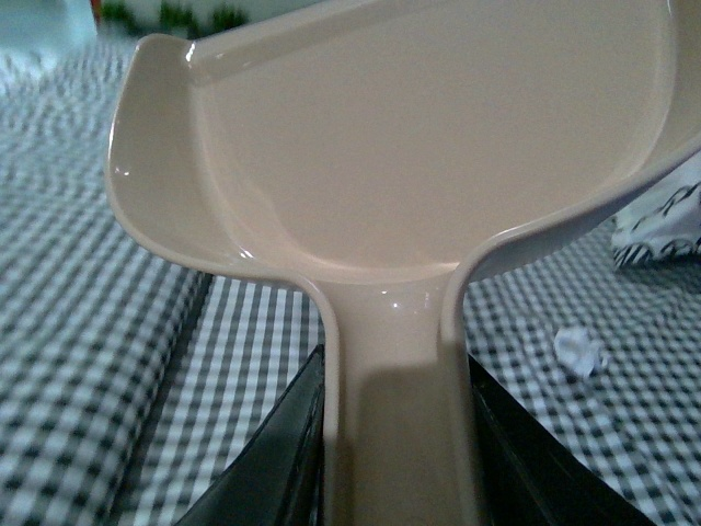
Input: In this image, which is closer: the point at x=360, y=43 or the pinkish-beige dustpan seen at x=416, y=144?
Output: That's the pinkish-beige dustpan seen at x=416, y=144.
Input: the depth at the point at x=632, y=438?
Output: Maybe 43.7 cm.
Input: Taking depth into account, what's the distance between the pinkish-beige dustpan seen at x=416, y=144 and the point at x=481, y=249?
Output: 9.8 cm or so.
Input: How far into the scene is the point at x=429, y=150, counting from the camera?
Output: It's 16.7 cm away.
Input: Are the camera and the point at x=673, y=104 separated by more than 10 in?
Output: no
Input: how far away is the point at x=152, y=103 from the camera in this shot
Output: Looks like 20.2 cm.
